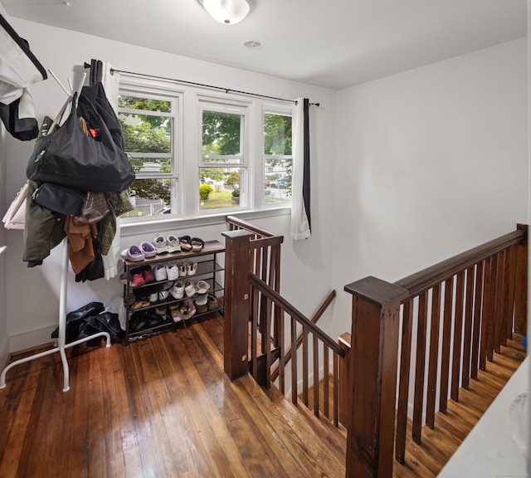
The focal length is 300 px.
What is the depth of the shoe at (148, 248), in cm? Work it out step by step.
Edge pixels: (144, 241), (152, 257)
Actual size parallel to the image plane: about 14.8 cm
Size in the image = sqrt((152 - 144)^2 + (257 - 241)^2) = 18 px
Distance = focal length * actual size / size in the image = 300 * 14.8 / 18 = 246.7 cm
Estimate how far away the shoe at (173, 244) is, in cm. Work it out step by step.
Edge pixels: (171, 235), (174, 252)
Actual size parallel to the image plane: about 15.4 cm
Size in the image = sqrt((174 - 171)^2 + (252 - 235)^2) = 17 px
Distance = focal length * actual size / size in the image = 300 * 15.4 / 17 = 271.8 cm
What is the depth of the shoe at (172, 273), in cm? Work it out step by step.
Edge pixels: (172, 264), (172, 280)
Actual size parallel to the image plane: about 14.0 cm
Size in the image = 280 - 264 = 16 px
Distance = focal length * actual size / size in the image = 300 * 14.0 / 16 = 262.5 cm
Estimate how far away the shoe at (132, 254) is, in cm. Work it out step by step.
Edge pixels: (120, 254), (144, 254)
Actual size parallel to the image plane: about 19.0 cm
Size in the image = 144 - 120 = 24 px
Distance = focal length * actual size / size in the image = 300 * 19.0 / 24 = 237.5 cm
